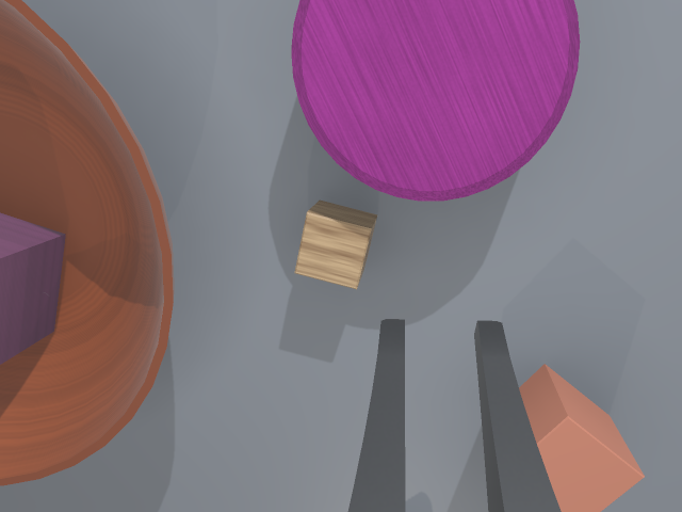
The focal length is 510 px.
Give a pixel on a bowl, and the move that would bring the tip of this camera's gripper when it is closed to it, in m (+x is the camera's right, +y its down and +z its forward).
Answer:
(72, 186), offset (-0.127, -0.043, 0.096)

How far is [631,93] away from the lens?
16.9cm

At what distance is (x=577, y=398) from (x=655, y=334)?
0.134 ft

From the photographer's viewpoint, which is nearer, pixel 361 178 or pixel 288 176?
pixel 361 178

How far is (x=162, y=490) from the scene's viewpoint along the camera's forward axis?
254 millimetres

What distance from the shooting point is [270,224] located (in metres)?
0.205

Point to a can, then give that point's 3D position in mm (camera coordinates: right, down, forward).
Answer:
(434, 88), at (28, -49, 147)

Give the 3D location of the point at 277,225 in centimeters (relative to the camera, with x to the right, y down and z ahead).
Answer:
(-2.5, -1.2, 20.5)

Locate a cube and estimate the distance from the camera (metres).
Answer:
[335,243], 0.178 metres

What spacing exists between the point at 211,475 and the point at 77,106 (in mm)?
171

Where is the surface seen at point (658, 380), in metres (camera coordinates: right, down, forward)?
(0.130, 0.051, 0.197)

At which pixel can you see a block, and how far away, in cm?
(578, 444), 17.1 cm

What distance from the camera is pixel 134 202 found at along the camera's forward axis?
198mm

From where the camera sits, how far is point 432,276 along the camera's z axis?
0.200 meters

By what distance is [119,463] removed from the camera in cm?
25.3

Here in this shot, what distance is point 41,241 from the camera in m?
0.201

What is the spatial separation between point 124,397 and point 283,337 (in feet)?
0.208

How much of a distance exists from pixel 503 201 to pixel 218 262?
4.60 inches

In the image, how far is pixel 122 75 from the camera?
0.646ft

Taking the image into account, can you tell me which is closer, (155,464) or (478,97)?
(478,97)
